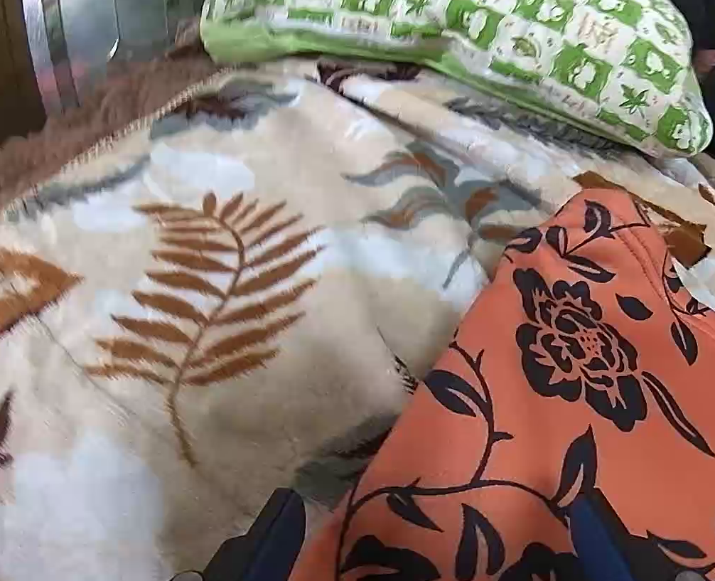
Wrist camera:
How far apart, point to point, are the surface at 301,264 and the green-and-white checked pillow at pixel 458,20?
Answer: 25.1 centimetres.
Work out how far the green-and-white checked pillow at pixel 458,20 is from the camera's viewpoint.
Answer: 30.8 centimetres.
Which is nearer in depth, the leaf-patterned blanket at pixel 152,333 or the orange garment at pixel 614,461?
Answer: The orange garment.
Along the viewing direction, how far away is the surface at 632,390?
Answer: 15.1 centimetres.
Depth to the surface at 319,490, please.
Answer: 14.9 centimetres.
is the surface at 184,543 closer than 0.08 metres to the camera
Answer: No.
